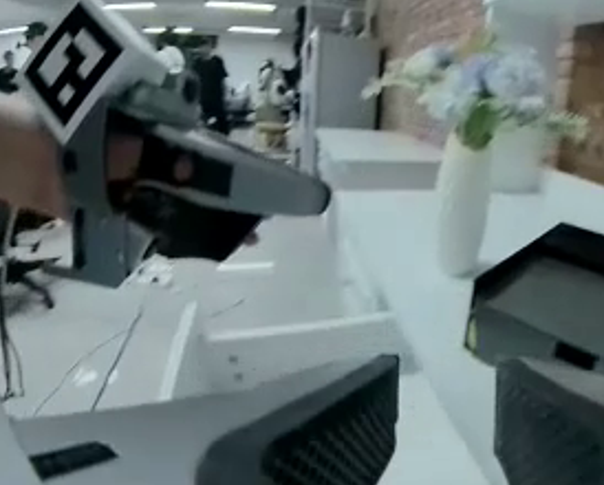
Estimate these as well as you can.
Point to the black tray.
<598, 305>
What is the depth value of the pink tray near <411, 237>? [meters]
No pink tray in this image.
